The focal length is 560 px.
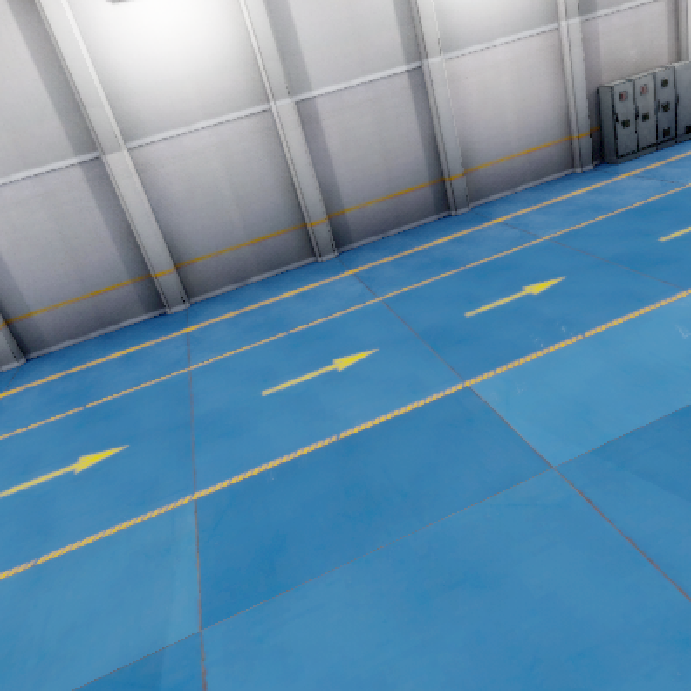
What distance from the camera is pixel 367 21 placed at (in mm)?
12709

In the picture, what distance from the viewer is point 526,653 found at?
15.6 ft

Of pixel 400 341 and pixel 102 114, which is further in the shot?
pixel 102 114

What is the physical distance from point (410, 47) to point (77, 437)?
11390 mm

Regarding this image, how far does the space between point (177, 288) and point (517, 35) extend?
1098 centimetres

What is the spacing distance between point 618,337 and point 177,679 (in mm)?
6882

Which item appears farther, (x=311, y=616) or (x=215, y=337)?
(x=215, y=337)

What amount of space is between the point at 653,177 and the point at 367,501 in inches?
475

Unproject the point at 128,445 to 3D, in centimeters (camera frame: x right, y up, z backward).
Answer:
(-341, -152, -917)

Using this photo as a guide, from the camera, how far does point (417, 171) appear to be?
47.7ft

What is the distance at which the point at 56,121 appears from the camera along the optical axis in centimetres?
1193

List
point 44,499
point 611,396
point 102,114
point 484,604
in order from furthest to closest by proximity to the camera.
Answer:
point 102,114 → point 44,499 → point 611,396 → point 484,604

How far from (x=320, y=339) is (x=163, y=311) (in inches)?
217

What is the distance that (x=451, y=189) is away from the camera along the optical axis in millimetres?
14776

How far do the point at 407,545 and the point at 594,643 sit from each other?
1.91m

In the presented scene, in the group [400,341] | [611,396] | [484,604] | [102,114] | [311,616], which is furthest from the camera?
[102,114]

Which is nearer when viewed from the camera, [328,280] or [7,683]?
[7,683]

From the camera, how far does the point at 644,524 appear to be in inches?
213

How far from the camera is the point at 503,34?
13668 mm

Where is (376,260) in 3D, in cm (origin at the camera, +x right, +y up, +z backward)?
(77, 215, -1359)

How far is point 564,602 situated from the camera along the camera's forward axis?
16.4 feet

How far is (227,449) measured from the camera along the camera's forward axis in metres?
8.34

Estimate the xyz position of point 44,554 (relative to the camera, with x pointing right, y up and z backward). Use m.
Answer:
(-3.75, -2.55, -7.45)
